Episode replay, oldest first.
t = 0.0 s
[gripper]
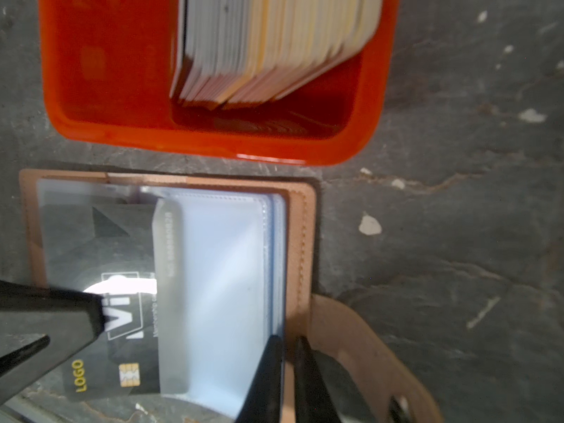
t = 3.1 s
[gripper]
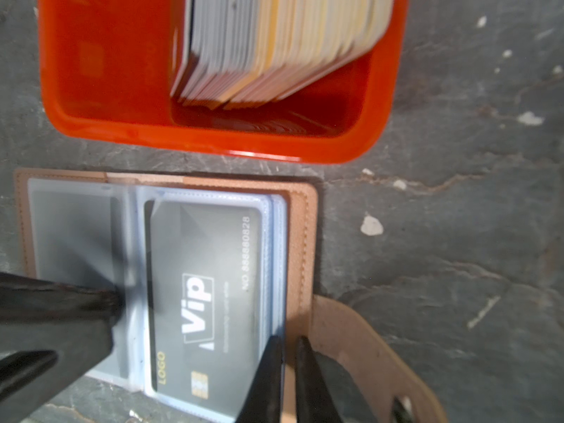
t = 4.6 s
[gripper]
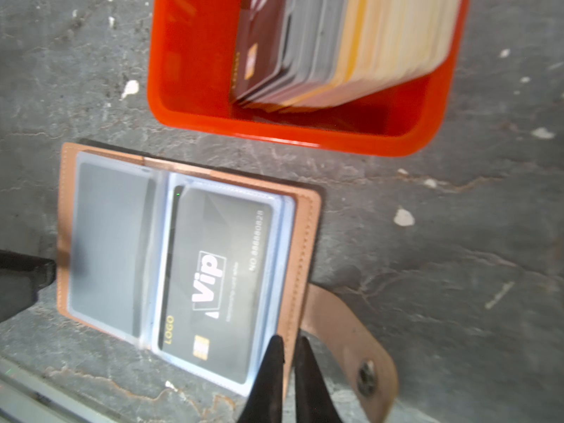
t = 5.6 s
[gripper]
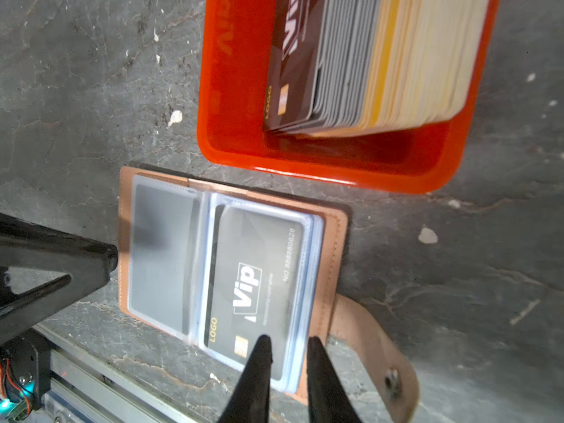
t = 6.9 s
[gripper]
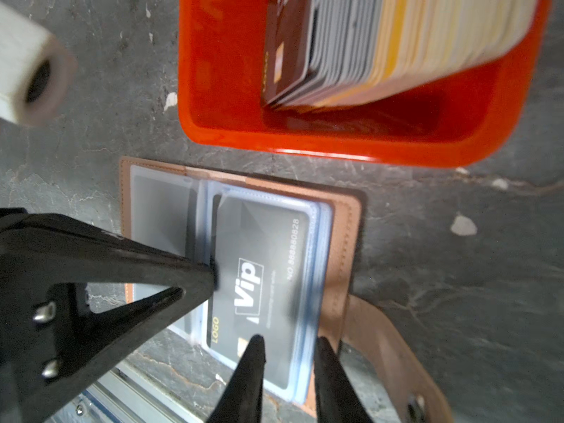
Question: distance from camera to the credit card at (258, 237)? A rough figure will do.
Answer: 0.12 meters.

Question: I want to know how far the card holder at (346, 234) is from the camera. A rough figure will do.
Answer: 0.10 meters.

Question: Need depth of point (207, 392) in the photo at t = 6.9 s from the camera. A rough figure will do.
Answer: 0.16 meters.

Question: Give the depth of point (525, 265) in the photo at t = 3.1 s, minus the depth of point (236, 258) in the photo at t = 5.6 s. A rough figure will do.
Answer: -0.06 meters.

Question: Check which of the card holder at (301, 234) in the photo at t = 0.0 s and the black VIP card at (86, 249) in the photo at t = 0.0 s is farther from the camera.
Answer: The black VIP card.

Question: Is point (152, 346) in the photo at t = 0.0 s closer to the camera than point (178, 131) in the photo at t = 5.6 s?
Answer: Yes.

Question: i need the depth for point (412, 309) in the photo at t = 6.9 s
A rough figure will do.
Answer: 0.09 meters.

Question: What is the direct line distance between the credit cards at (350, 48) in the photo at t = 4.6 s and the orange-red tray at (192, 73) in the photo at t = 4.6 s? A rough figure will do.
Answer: 0.06 meters.

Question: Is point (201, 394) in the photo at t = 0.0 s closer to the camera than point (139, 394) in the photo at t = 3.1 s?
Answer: Yes.

